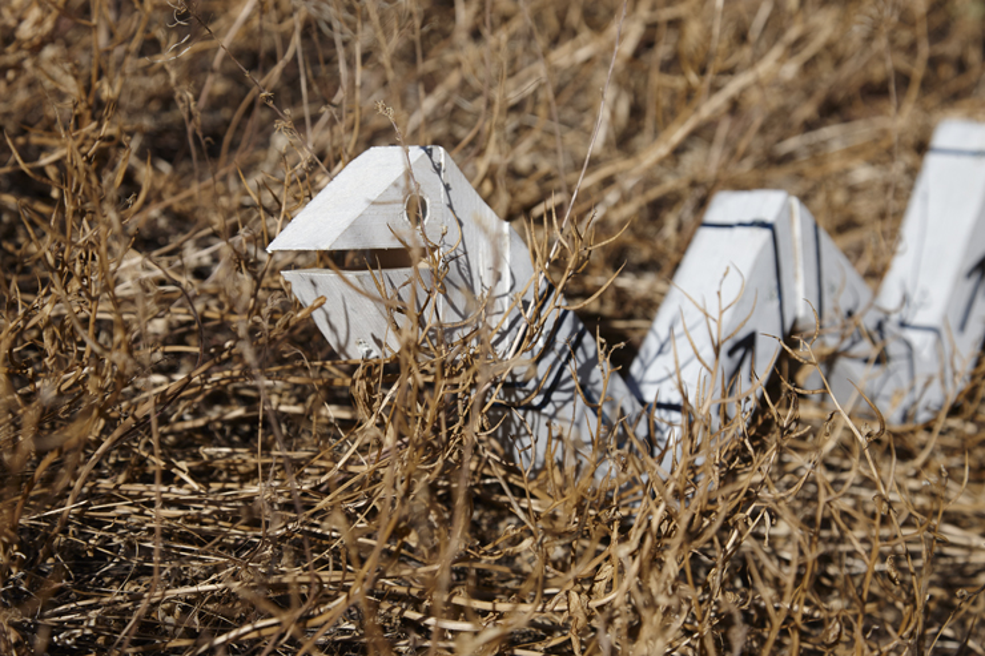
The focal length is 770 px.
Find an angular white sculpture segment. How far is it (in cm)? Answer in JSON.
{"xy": [462, 298], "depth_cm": 62.3}
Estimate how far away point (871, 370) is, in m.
0.868
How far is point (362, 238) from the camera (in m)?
0.559
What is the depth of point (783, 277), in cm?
77.5
